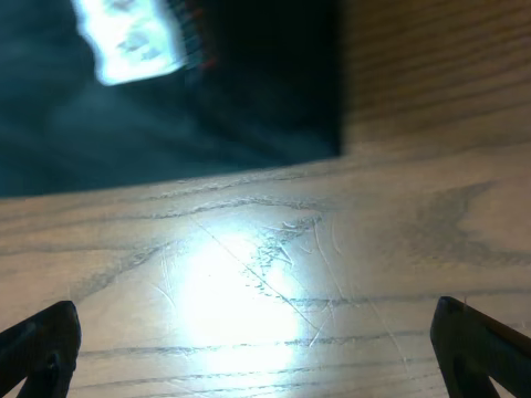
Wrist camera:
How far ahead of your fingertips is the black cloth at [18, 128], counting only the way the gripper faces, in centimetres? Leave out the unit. 10.3
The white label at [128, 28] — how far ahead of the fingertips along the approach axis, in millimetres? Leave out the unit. 106
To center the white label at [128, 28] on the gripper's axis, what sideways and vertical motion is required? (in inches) 2.2 left / 2.9 up
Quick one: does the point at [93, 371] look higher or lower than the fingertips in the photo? lower
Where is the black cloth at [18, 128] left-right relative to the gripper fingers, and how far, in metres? 0.117 left
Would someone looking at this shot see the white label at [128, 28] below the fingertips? no
